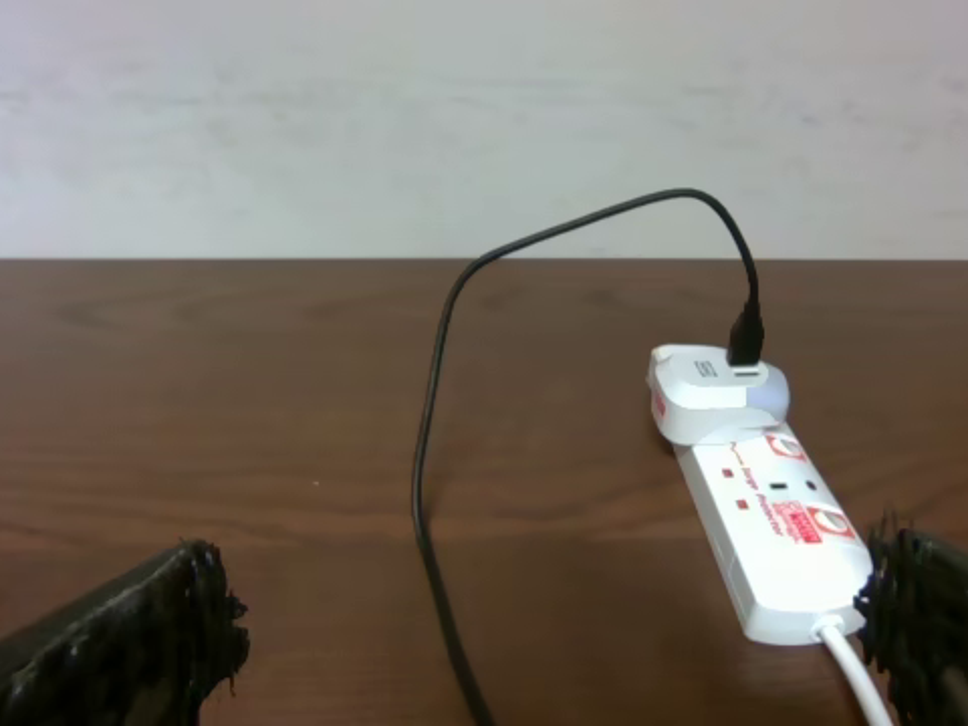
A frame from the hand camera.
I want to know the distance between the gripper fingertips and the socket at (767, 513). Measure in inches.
9.5

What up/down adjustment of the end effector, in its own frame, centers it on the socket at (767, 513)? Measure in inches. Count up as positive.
-4.8

